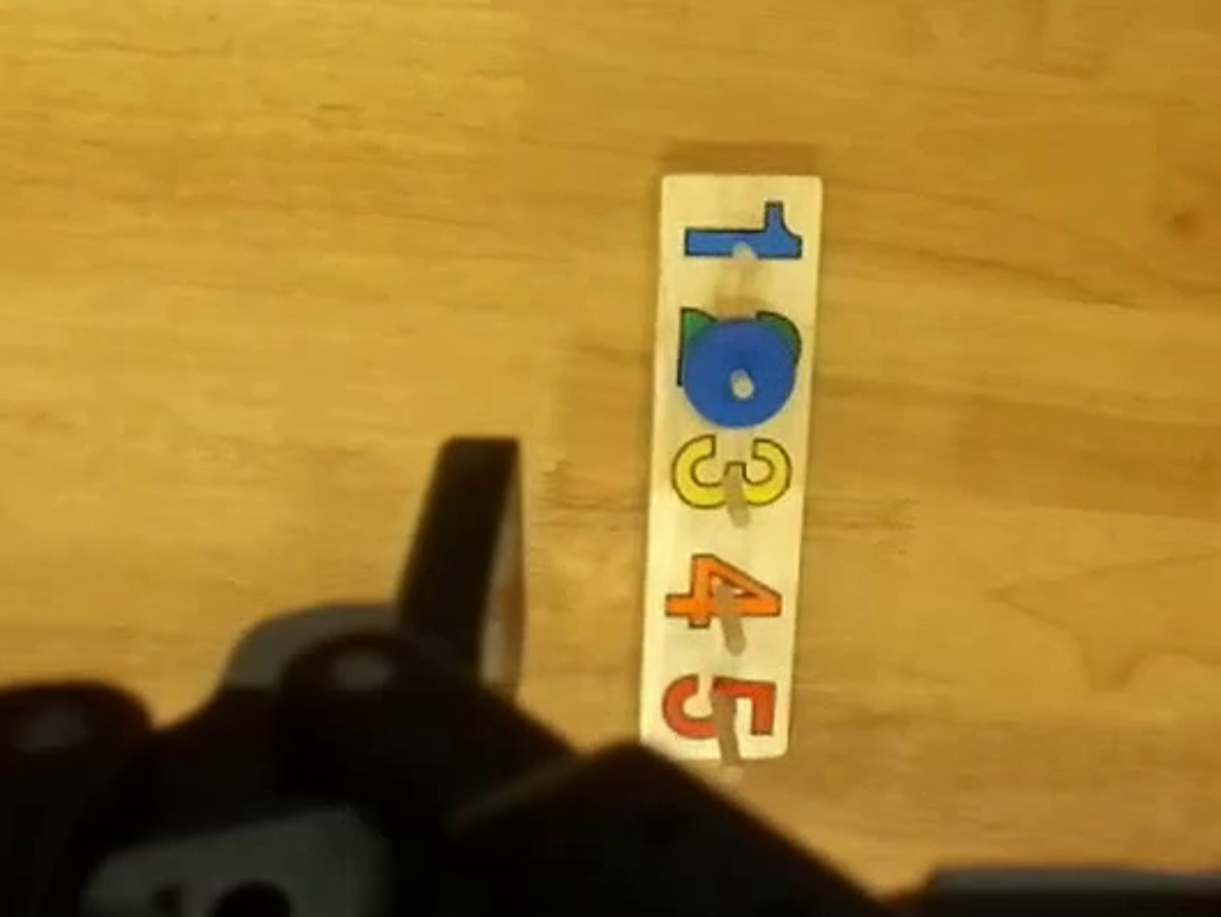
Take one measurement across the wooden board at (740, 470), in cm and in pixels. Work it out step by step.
Real span ≈ 5.4 cm
Opposite edges: (650, 466), (804, 473)
Span in the image = √((804 - 650)² + (473 - 466)²) = 154 px
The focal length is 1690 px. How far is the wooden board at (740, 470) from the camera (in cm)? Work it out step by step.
Depth = focal length · real span / span in the image = 1690 · 5.4 / 154 = 59.3 cm
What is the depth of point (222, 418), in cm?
57.6
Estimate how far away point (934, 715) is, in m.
0.63
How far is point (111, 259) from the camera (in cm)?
55.9
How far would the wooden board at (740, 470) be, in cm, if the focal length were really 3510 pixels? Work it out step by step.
Depth = focal length · real span / span in the image = 3510 · 5.4 / 154 = 123.1 cm
